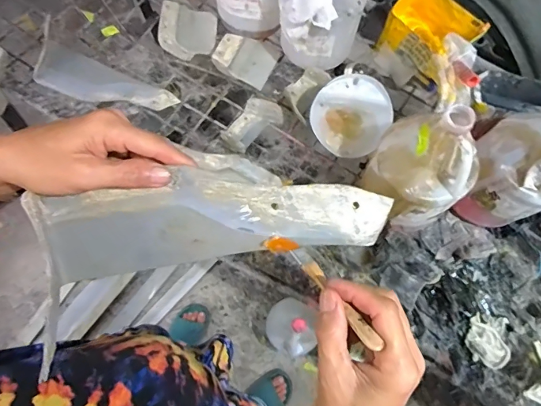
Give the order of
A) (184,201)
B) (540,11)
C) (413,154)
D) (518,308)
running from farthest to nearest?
(540,11) > (518,308) > (413,154) > (184,201)

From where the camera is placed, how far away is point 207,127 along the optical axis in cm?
88.2

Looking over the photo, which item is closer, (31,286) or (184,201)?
(184,201)

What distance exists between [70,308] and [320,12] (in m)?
1.299

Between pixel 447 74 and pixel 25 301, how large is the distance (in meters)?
1.539

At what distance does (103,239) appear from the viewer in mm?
341

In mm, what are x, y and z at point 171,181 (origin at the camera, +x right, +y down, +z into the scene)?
(-76, -17, 316)

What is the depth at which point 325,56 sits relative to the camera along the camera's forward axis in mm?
837

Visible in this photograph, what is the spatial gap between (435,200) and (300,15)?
1.277ft

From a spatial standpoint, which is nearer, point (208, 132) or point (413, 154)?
point (413, 154)

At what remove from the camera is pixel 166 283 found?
151.1cm

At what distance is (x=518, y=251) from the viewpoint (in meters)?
0.781

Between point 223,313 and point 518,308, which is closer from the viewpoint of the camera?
point 518,308

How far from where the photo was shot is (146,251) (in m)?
0.345

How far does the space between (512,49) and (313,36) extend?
1.042 m

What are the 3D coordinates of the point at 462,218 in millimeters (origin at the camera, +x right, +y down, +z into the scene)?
(363, 29, 775)

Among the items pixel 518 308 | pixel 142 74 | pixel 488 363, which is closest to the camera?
pixel 488 363

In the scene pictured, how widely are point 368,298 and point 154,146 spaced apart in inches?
7.33

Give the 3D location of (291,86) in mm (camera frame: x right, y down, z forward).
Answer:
(45, -255, 895)

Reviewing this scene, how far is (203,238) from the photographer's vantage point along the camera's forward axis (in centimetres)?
34.4

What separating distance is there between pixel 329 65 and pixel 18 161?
2.378 ft

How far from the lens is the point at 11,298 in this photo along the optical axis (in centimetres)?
148.8

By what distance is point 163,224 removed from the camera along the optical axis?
1.105ft
